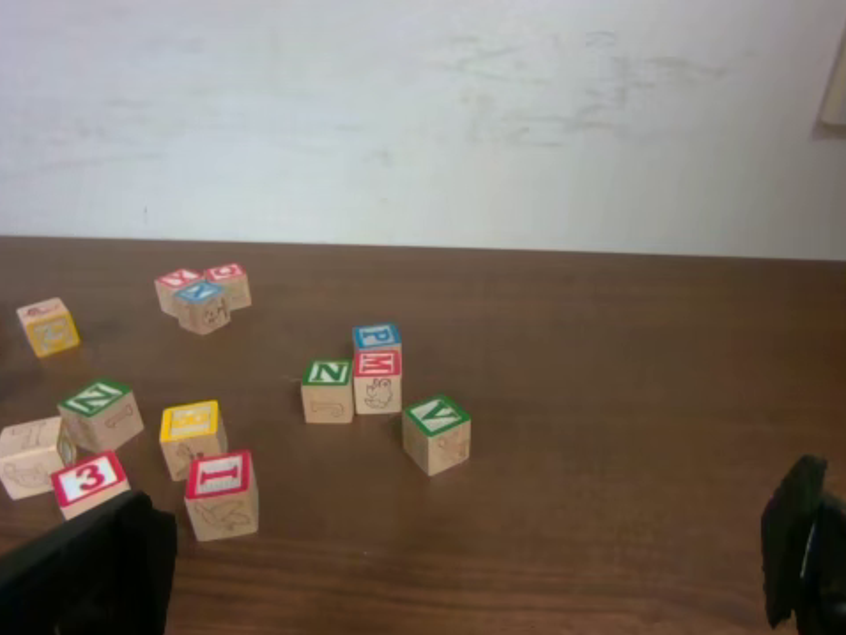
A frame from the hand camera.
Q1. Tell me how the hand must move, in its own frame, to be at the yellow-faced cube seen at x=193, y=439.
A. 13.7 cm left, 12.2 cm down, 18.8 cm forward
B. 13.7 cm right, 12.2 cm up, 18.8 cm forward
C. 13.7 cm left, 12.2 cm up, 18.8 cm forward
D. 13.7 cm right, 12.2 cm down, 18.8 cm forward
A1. A.

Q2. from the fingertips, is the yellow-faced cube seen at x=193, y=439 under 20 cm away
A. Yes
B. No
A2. B.

